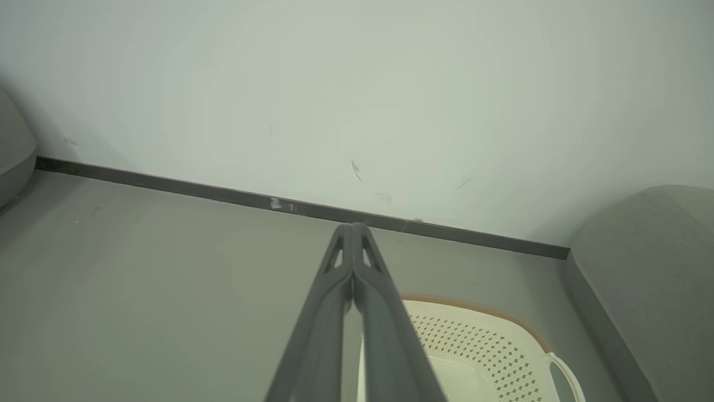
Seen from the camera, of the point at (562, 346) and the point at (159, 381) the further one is the point at (562, 346).
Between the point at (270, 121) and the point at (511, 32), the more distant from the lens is the point at (270, 121).
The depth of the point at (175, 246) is 61.9 cm.
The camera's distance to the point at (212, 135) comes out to 64.0 cm.
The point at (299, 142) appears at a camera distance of 62.9 cm.
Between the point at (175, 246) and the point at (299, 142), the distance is 36.8 cm.
